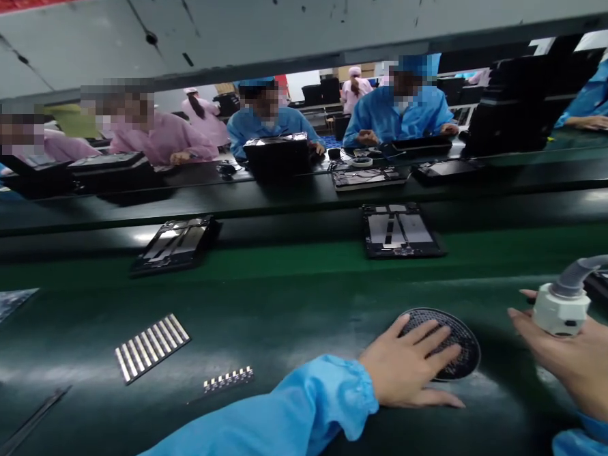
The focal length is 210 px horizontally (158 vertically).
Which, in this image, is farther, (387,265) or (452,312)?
(387,265)

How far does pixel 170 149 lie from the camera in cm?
130.6

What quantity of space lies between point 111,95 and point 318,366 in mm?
1621

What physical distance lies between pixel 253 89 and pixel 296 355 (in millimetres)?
1138

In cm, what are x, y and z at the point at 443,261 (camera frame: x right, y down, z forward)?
(29.2, 9.3, 40.9)

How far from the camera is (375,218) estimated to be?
1.758 ft

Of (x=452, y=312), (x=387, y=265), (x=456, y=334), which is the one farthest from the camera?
(x=387, y=265)

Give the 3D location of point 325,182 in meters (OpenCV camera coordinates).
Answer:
(0.098, -0.263, 0.925)

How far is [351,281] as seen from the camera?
0.41 metres

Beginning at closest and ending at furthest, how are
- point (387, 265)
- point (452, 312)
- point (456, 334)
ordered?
point (456, 334)
point (452, 312)
point (387, 265)

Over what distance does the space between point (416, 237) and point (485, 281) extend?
0.16 m

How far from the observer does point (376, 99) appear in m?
1.01

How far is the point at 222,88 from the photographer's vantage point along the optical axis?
15.150 feet

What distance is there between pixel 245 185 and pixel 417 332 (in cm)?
104.0

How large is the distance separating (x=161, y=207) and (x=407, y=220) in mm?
943

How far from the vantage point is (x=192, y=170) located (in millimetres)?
1417

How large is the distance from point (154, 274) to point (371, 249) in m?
0.51

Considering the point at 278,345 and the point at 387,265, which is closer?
the point at 278,345

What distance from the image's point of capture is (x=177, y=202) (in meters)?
1.00

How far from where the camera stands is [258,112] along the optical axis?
101.1cm

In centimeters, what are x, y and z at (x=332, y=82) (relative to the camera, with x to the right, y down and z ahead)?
(44.3, -290.7, 319.7)

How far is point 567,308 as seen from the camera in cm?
15.4
